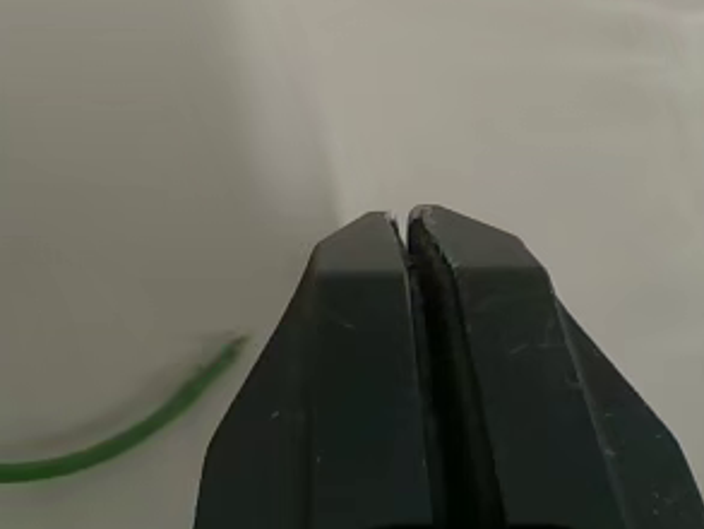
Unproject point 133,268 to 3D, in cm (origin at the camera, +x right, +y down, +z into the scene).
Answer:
(-2.6, 0.0, 11.4)

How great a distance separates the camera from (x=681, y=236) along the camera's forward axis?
193 mm

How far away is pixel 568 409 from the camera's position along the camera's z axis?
6.7 centimetres

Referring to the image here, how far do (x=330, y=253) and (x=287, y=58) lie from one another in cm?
5.7

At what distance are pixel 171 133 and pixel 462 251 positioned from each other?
0.053m

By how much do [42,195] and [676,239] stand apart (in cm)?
13.1

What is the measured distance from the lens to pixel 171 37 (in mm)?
123

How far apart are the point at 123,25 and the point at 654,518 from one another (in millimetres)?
87

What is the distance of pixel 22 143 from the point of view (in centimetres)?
10.8

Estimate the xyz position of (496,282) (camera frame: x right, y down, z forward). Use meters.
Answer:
(0.012, 0.001, 0.077)

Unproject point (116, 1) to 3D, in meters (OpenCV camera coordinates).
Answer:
(-0.030, -0.034, 0.119)

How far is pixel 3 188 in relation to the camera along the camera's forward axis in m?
0.106

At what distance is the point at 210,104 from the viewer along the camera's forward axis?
0.410ft

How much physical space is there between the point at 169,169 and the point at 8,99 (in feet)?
0.071

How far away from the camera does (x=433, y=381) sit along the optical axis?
74 millimetres

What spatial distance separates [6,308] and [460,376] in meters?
0.057

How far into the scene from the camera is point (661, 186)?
192 millimetres

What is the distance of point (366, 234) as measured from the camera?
0.305 feet
